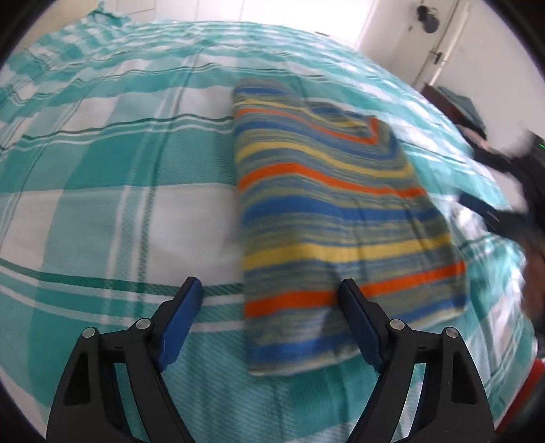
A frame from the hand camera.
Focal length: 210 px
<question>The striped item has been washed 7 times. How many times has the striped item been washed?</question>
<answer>It has been washed 7 times.</answer>
<question>Please report the distance between the lens and the striped garment @ [334, 211]. Answer in mm. No need to be exact. Tell me briefly.</question>
<answer>I'd say 117 mm.</answer>
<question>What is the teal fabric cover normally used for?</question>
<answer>Covering a bed or keeping warm.</answer>
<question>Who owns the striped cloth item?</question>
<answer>I can't tell who owns it from the photo.</answer>
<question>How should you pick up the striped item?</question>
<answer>Pinch a fold of the fabric gently and lift slowly so that you don't snag or stretch it.</answer>
